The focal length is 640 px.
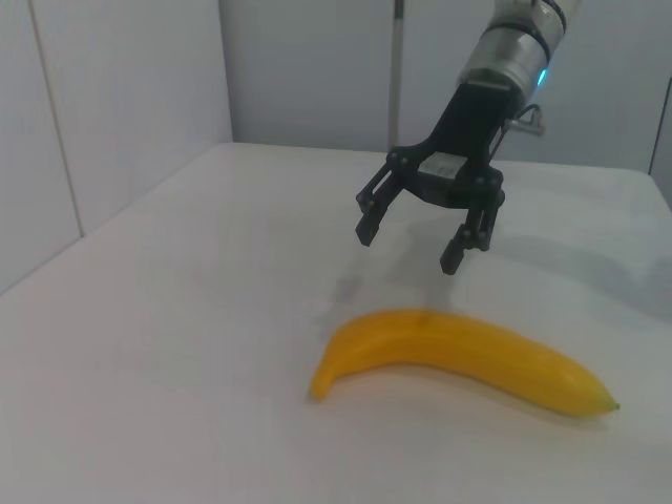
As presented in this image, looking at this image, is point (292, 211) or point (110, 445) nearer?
point (110, 445)

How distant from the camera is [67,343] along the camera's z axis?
0.489 meters

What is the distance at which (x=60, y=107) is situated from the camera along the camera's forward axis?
0.587 m

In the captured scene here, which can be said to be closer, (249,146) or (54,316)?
(54,316)

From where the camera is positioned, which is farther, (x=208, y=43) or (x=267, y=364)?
(x=208, y=43)

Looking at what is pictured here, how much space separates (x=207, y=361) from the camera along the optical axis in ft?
1.539

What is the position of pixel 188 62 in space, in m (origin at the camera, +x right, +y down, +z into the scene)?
(-0.177, -0.243, 0.813)

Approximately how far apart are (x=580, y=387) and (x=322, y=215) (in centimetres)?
35.4

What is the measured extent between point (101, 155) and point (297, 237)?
0.707ft

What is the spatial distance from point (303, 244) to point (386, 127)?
357 mm

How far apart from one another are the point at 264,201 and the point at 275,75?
28.4 centimetres

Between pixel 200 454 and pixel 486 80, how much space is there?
0.327 meters

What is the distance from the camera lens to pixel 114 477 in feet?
1.230

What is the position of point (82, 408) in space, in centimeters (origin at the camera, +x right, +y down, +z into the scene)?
(-16.3, 10.2, 42.6)

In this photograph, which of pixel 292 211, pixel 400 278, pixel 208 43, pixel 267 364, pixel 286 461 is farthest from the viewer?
pixel 208 43

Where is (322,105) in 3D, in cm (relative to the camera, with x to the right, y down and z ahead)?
(-0.9, -21.9, 93.8)

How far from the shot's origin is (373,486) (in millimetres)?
372

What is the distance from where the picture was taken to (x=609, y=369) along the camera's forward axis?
0.472 metres

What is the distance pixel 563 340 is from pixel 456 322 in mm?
94

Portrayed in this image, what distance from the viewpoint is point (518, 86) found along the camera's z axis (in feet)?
1.539

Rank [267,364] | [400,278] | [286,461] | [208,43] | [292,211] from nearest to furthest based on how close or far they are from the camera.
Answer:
[286,461] < [267,364] < [400,278] < [292,211] < [208,43]

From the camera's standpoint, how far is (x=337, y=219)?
2.263 feet

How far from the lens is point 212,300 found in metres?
0.543
